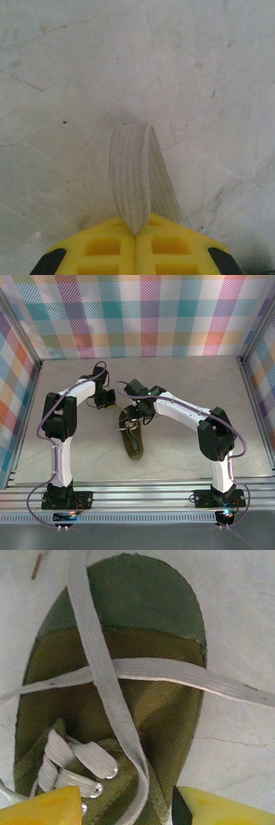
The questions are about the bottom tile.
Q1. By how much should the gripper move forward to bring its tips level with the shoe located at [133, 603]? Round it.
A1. 0.07 metres.

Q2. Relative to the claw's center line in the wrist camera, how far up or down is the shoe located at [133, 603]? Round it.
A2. 0.05 metres up.

